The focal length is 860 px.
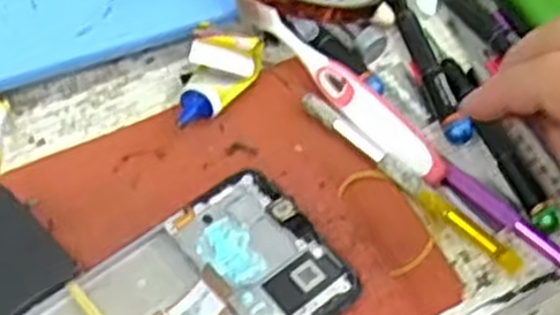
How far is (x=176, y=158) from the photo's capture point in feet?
1.302

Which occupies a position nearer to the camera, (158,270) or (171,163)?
(158,270)

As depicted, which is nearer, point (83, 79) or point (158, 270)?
point (158, 270)

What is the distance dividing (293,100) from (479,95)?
0.099 metres

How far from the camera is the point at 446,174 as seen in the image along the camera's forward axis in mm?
390

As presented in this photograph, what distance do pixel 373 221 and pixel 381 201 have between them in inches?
0.40

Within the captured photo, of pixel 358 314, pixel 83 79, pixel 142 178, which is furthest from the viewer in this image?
pixel 83 79

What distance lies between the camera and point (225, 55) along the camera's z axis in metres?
0.412

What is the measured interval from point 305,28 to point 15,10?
14.0cm

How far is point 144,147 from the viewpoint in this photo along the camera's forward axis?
1.309 ft

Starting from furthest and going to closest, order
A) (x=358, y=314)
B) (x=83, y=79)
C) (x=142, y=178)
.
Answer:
(x=83, y=79) > (x=142, y=178) > (x=358, y=314)

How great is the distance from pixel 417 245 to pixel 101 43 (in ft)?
0.586

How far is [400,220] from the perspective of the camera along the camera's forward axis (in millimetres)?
380

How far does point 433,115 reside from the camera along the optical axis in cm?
41.4

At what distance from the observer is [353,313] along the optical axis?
1.052ft

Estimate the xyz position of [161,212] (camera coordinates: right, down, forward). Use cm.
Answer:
(-4.8, 2.2, 35.1)

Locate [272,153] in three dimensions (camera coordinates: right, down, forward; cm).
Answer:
(-0.3, -0.2, 39.5)

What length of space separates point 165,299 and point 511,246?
0.154 metres

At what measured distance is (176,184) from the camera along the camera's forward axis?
15.23 inches

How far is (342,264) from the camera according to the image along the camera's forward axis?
1.076ft

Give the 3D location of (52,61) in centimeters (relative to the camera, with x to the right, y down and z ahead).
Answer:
(-10.7, -4.5, 41.2)

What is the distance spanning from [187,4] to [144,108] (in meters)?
0.056

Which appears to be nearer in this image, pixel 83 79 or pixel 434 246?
pixel 434 246
